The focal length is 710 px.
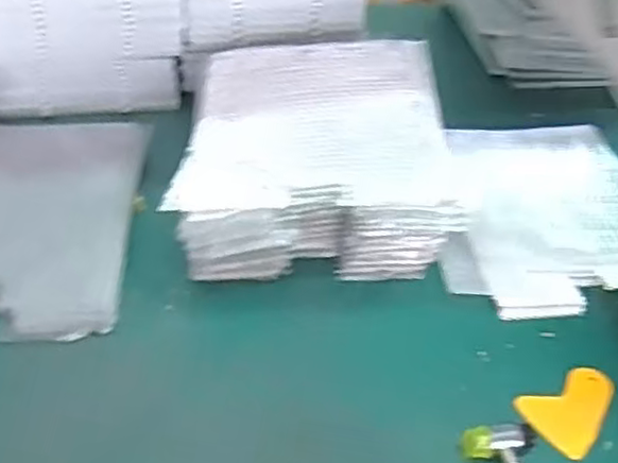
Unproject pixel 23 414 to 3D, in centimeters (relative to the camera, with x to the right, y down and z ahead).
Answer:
(-25.8, 16.6, 64.5)

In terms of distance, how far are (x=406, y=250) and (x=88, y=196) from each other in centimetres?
35.5

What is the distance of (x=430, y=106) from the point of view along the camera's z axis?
2.493ft

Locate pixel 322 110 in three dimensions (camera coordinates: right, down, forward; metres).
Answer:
(0.015, -0.133, 0.788)

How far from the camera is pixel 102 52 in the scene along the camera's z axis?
0.95 metres

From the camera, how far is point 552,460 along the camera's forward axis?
0.63 metres

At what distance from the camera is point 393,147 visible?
2.312 ft

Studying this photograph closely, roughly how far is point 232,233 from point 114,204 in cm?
20.6

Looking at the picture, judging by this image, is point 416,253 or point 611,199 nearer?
point 416,253

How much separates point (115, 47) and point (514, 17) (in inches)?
23.00

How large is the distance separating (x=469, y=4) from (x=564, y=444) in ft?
2.46

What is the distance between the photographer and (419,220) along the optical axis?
2.108 ft

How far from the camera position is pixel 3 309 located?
68.2 cm

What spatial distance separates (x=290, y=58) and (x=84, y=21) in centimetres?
27.7

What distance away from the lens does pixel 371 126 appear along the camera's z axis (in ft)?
2.41

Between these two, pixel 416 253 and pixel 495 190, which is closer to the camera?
pixel 416 253

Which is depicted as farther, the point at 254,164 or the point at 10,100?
the point at 10,100

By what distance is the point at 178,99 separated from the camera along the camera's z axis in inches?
40.35

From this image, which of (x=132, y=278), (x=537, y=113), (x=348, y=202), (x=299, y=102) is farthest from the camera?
(x=537, y=113)

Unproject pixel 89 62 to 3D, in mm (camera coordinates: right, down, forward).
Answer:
(-293, -226, 951)

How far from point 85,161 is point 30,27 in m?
0.20

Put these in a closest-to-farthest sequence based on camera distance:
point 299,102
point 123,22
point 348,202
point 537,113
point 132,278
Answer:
point 348,202, point 132,278, point 299,102, point 123,22, point 537,113

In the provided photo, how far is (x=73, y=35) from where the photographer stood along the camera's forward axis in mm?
919
